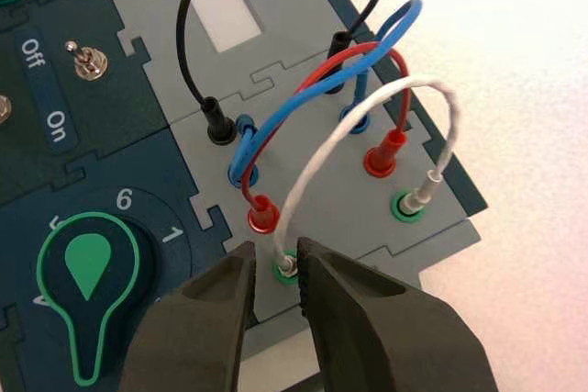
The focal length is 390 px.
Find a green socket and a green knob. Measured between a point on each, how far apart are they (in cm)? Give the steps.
Green socket: at (408, 207), depth ≈ 15.8 cm
Green knob: at (88, 268), depth ≈ 15.0 cm
Difference in the image plane ≈ 12.9 cm
Depth difference = 15.8 − 15.0 = 0.8 cm
Straight-line distance = √(difference in the image plane² + depth difference²) = √(12.9² + 0.8²) = 12.9 cm
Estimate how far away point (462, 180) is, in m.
0.168
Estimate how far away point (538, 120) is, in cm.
26.1
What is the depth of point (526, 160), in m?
0.255
